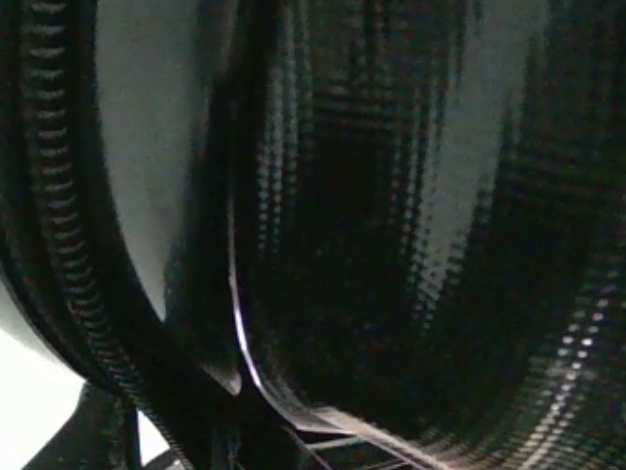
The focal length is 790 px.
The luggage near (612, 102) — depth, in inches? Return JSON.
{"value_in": 3}
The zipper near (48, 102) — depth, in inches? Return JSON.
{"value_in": 3}
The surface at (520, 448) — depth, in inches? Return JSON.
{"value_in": 3}
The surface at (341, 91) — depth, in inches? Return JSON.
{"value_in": 3}
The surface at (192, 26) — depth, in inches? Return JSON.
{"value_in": 3}
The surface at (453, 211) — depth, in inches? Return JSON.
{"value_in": 3}
